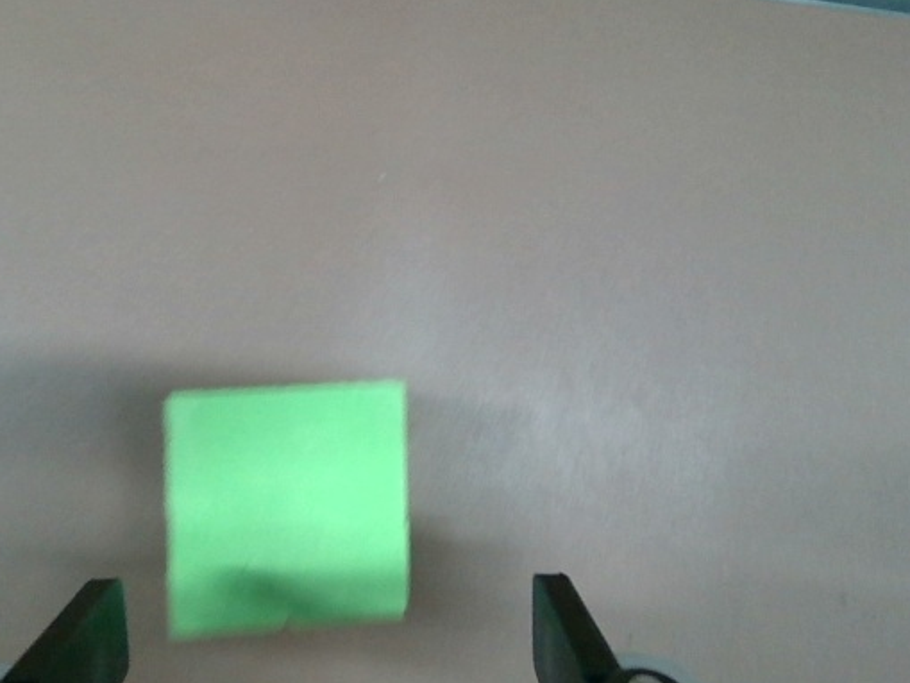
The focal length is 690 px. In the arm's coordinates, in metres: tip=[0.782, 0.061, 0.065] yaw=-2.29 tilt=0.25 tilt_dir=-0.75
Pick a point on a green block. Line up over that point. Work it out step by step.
Green block: at (286, 506)
Spot straight below the gripper: (331, 581)
Gap right in the image ≈ -0.011 m
Gap up in the image ≈ 0.018 m
Image right, in the arm's axes = (cos(yaw), sin(yaw)) = (cos(-2.29), sin(-2.29)) = (-0.659, -0.752)
Image up, in the arm's axes = (-sin(yaw), cos(yaw)) = (0.752, -0.659)
Move = gap right × image right + gap up × image up = -0.011 × (-0.659, -0.752) + 0.018 × (0.752, -0.659) = (0.021, -0.004) m
New position = tip + move = (0.782, 0.061) + (0.021, -0.004) = (0.803, 0.057) m
Distance to move = √(0.021² + (-0.004)²) = 0.021 m
Already lined up (within 0.02 m)? 0.021 ≥ 0.02, so no
